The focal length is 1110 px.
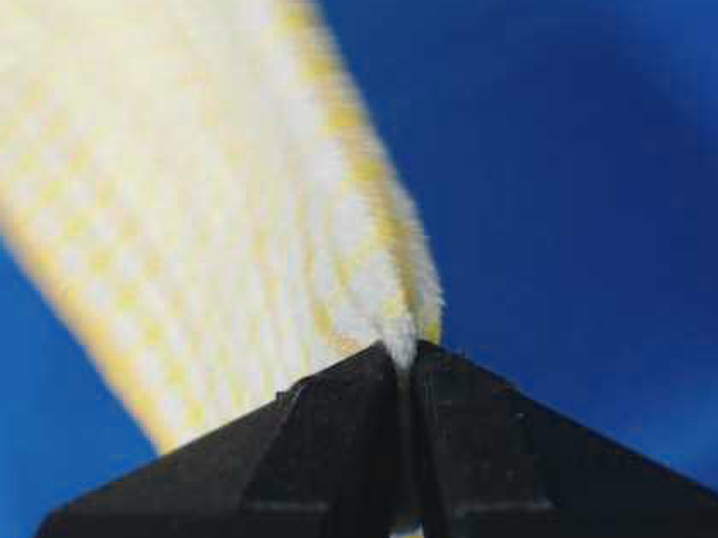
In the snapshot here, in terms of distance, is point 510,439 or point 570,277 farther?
point 570,277

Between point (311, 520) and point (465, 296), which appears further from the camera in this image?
point (465, 296)

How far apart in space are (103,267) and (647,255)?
14.6 cm

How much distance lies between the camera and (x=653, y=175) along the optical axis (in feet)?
0.967

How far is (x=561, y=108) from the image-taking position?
30.9 cm

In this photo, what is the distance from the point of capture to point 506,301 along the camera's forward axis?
291mm

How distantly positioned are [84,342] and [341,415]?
8.15 inches

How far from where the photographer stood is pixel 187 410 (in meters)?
0.289

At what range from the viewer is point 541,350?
283 mm

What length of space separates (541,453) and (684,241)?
197 mm

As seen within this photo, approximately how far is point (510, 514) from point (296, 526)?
1.7 centimetres

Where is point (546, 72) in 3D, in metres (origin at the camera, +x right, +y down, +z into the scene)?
(0.053, -0.056, 0.315)

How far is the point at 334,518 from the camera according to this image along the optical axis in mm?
91

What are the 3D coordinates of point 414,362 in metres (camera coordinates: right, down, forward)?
(0.007, 0.012, 0.139)

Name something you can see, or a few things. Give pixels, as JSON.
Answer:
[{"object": "cloth", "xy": [183, 198]}]

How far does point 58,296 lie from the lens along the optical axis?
31.5 centimetres

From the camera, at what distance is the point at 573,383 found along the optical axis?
0.277 metres
